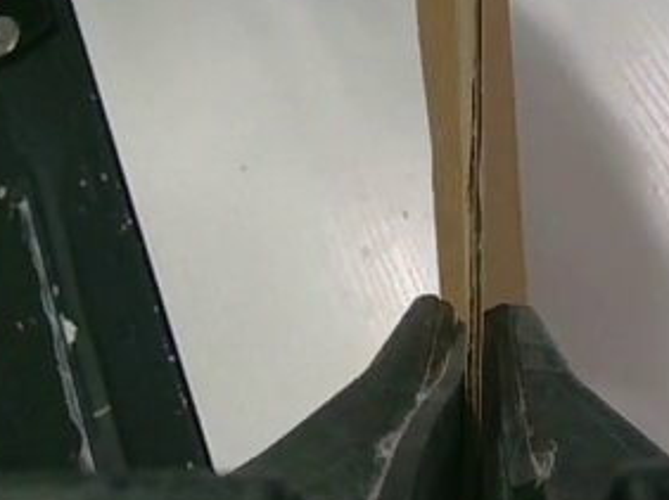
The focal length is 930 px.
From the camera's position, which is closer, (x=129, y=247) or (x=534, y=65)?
(x=534, y=65)

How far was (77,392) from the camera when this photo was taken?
539 mm

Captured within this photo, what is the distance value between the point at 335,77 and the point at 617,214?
0.584ft

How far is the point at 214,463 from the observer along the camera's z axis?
0.491 meters

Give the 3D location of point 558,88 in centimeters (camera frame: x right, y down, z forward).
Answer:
(11.1, -8.0, 45.0)

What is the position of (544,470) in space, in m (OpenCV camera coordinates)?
(0.018, 0.019, 0.078)

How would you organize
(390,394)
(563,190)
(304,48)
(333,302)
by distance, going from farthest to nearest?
(304,48), (333,302), (563,190), (390,394)

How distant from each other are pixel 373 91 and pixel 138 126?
0.152m

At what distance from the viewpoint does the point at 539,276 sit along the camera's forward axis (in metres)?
0.430

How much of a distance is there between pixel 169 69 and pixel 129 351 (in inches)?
6.57

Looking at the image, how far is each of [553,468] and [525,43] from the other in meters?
0.412

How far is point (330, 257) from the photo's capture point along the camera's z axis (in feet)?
1.600

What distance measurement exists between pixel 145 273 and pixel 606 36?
281mm

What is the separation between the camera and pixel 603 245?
0.420 m

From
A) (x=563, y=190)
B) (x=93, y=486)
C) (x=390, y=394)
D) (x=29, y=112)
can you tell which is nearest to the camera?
(x=93, y=486)

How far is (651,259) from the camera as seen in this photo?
16.06 inches

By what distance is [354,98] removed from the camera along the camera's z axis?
50.4 cm

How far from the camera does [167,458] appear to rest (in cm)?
50.3

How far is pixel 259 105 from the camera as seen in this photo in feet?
1.747

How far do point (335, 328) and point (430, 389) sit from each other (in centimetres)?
37.6

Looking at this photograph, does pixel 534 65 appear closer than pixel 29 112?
Yes

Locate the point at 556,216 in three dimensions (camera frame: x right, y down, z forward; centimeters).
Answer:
(10.6, -1.6, 43.4)
